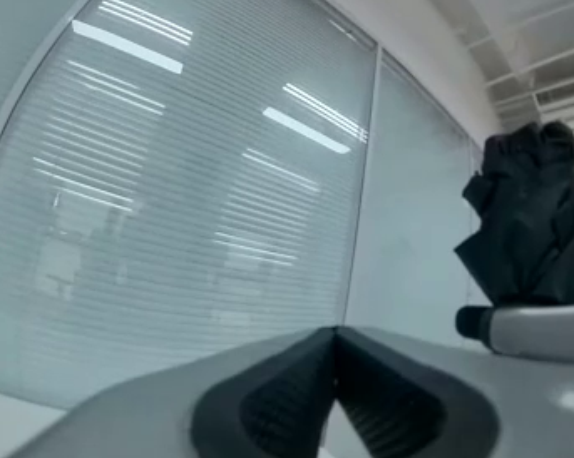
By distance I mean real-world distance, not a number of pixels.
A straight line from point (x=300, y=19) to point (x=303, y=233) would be 108.2 centimeters long.
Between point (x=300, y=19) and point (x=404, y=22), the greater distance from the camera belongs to point (x=404, y=22).
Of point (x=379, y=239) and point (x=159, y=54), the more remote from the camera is point (x=379, y=239).
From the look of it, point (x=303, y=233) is 100.5 centimeters from the camera.
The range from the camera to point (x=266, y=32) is 94.6 centimeters.
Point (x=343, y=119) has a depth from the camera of 113.4 centimeters.
